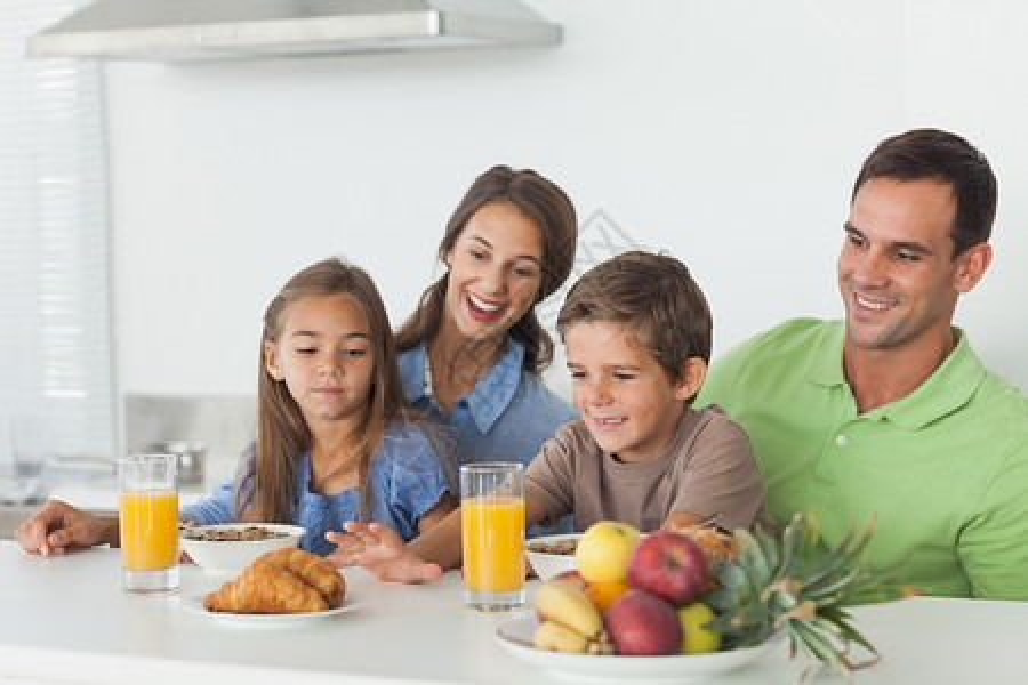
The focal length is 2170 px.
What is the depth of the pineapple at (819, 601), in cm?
197.7
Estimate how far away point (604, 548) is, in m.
2.061
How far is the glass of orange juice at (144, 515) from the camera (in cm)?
245.3
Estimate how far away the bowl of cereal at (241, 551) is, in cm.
255.2
